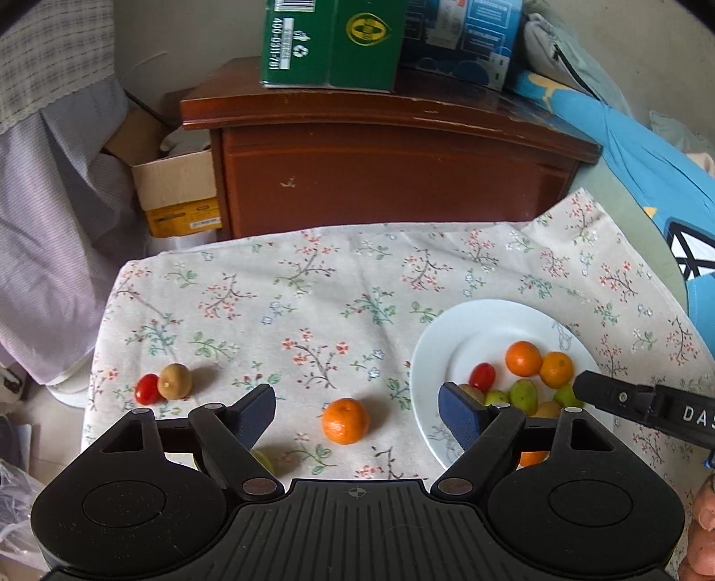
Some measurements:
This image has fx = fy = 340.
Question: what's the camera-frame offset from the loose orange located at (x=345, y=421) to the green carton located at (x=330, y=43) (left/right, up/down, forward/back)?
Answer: left by 0.5in; up by 11.3in; back by 0.2in

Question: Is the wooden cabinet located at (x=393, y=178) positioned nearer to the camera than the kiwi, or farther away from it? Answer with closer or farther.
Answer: farther

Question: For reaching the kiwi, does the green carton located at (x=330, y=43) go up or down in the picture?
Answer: down

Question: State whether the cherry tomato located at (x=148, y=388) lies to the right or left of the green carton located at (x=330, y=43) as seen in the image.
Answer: left

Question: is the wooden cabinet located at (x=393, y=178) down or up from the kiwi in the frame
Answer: up

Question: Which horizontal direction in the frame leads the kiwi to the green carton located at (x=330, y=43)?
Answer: right

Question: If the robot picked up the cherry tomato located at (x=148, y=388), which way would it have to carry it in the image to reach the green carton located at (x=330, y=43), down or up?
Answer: up

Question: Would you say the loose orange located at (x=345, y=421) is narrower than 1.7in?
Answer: yes

